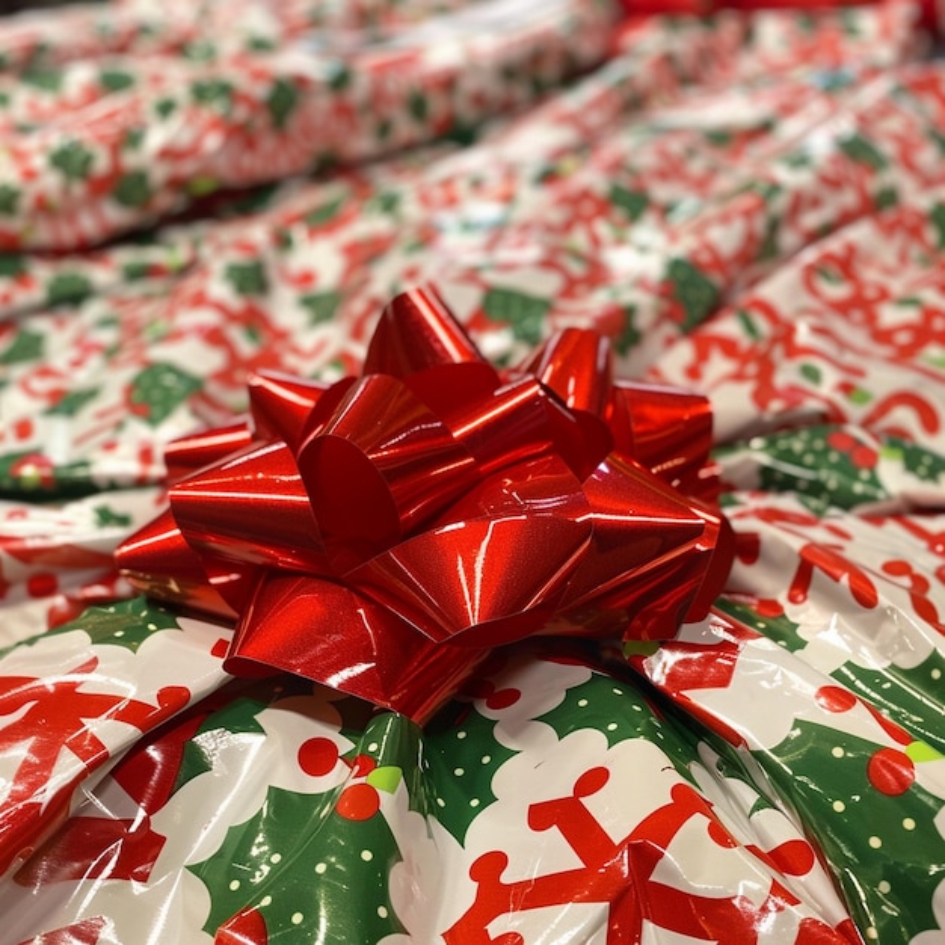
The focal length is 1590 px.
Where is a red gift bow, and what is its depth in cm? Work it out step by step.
Location: (440, 510)
Opposite edges: (118, 551), (711, 479)
Size in the image = √((711 - 118)² + (551 - 479)²) = 597 px
Actual size ≈ 10.5 cm
Depth = focal length · actual size / size in the image = 1590 · 10.5 / 597 = 28.0 cm
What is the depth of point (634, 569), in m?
0.276
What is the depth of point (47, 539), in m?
0.324
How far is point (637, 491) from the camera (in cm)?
28.0
